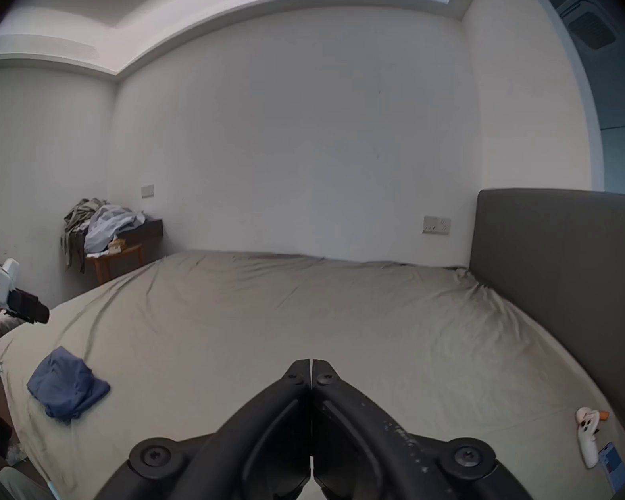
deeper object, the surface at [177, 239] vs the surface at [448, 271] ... the surface at [177, 239]
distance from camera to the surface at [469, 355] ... 45.9 cm
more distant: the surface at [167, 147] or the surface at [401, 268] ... the surface at [167, 147]
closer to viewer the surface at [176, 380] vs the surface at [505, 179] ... the surface at [176, 380]
